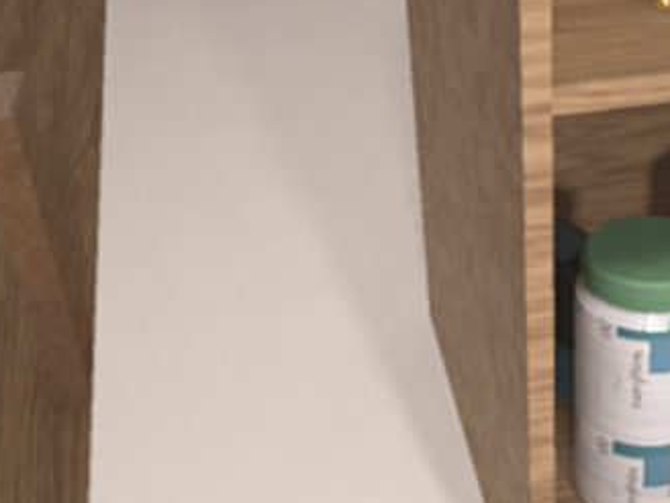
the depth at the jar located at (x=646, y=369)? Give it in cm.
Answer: 38.6 cm
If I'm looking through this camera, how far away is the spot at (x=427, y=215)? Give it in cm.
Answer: 54.8 cm
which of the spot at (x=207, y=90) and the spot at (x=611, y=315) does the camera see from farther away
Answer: The spot at (x=207, y=90)
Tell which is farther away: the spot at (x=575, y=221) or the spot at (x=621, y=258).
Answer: The spot at (x=575, y=221)
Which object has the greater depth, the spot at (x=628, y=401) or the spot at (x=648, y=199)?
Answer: The spot at (x=648, y=199)
